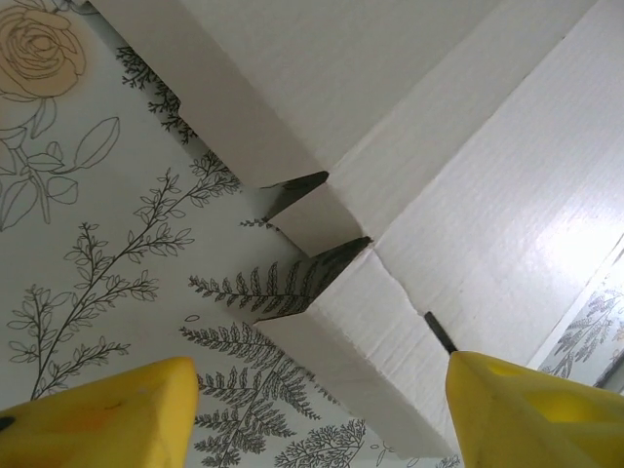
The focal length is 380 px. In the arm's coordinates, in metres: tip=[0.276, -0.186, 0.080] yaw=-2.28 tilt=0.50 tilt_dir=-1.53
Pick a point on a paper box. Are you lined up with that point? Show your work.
Paper box: pixel (462, 122)
Going straight down, the gripper lands at: (260, 302)
Offset right in the image ~ 0.069 m
Offset up in the image ~ 0.068 m
Image right, in the arm's axes = (cos(yaw), sin(yaw)) = (cos(-2.28), sin(-2.28)) = (-0.651, -0.759)
Image up, in the arm's axes = (-sin(yaw), cos(yaw)) = (0.759, -0.651)
Move = offset right * image right + offset up * image up = 0.069 * (-0.651, -0.759) + 0.068 * (0.759, -0.651) = (0.007, -0.097) m
New position = tip + move = (0.276, -0.186) + (0.007, -0.097) = (0.283, -0.283) m
Length of the move = sqrt(0.007**2 + (-0.097)**2) = 0.097 m
Lined up (within 0.02 m)? 0.097 >= 0.02, so no
